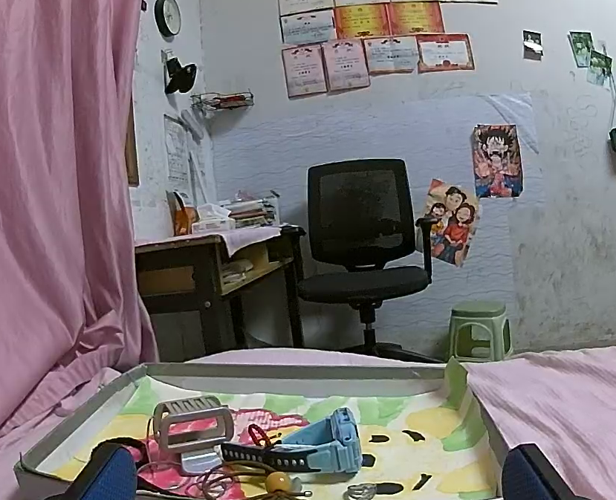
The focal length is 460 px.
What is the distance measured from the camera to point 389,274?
5.667 ft

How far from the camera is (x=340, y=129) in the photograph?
2.144 m

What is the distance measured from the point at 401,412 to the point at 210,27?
2334 mm

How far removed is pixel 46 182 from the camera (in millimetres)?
844

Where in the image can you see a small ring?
(360, 493)

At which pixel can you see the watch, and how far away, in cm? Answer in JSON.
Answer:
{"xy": [323, 451], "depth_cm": 29.4}

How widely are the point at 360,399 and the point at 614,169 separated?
2.198 meters

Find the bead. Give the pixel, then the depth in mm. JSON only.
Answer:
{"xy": [280, 482], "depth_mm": 264}

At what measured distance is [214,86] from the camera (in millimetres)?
2220

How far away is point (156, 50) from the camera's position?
1.686m

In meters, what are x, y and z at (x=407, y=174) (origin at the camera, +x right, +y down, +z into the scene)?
(0.465, -0.365, 2.111)

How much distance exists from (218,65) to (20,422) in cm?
200.8

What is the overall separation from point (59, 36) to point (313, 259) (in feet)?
4.751

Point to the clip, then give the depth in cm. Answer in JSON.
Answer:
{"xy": [193, 429], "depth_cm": 33.2}

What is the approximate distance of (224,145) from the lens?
2224 millimetres

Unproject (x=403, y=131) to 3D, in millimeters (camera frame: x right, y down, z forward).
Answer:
(446, -575, 2102)

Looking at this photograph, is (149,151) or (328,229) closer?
(149,151)

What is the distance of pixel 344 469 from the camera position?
293mm

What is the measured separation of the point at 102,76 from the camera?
0.997 metres

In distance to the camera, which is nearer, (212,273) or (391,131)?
(212,273)
